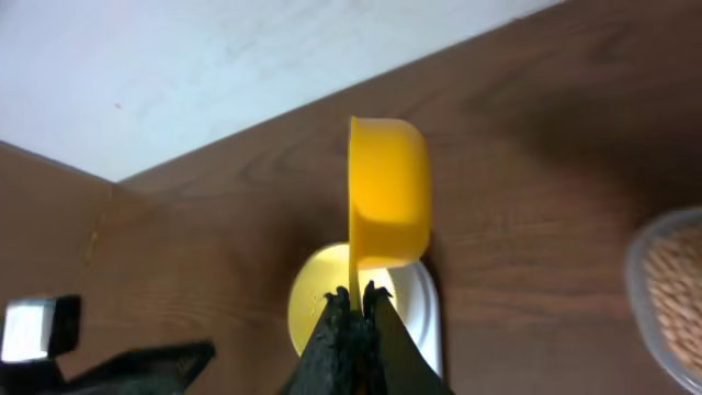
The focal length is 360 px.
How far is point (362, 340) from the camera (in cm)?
7.4
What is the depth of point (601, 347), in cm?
27.9
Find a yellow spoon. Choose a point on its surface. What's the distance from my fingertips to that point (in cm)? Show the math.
Where the fingertips would meet: pixel (346, 326), depth ≈ 9.5 cm
Yellow spoon: pixel (388, 155), depth ≈ 10.8 cm
Ahead = object depth − fingertip depth = 10.8 − 9.5 = 1.3 cm
Right of the fingertips ≈ 1.3 cm
Down from the fingertips ≈ -4.7 cm
Total distance = √(ahead² + right² + down²) = √(1.3² + 1.3² + (-4.7)²) = 5.0 cm
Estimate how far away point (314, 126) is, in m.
0.567
